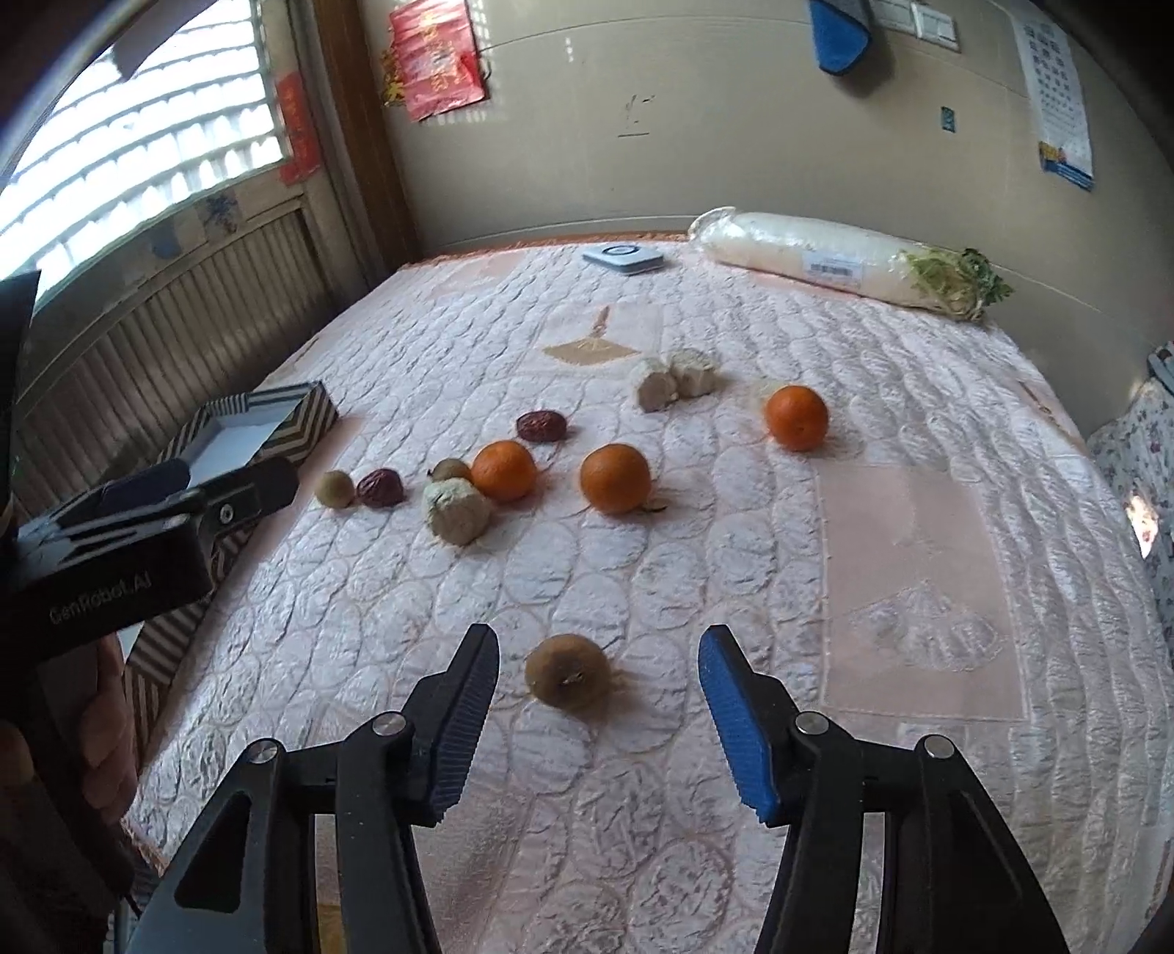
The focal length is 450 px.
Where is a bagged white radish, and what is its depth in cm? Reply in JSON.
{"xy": [866, 263], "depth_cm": 30.6}
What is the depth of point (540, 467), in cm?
23.8
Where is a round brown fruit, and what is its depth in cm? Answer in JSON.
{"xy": [569, 671], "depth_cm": 14.1}
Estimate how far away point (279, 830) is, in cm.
4.6
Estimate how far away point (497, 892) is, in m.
0.108
